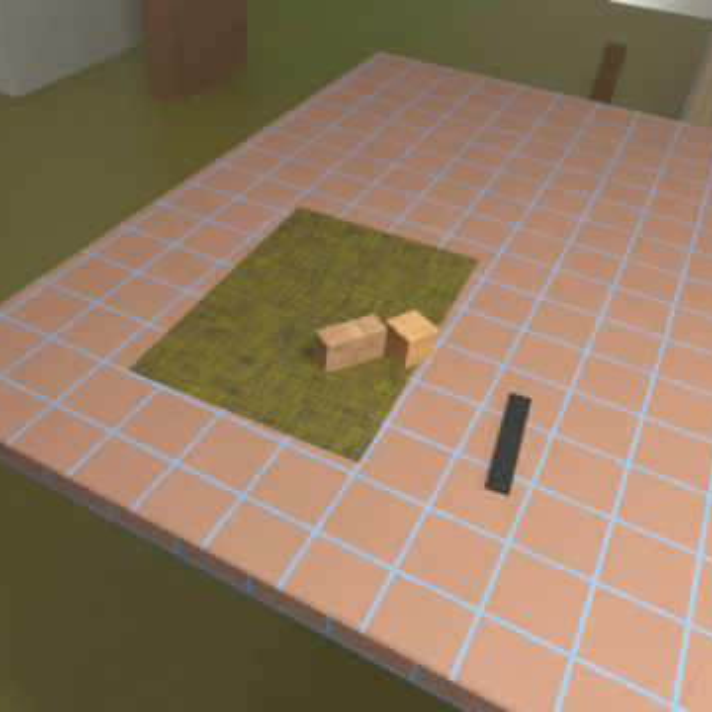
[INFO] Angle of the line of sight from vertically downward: 49 deg
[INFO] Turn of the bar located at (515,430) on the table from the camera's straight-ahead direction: 14 deg
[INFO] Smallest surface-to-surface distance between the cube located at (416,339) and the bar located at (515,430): 0.07 m
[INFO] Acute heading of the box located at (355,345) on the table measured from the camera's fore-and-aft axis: 56 deg
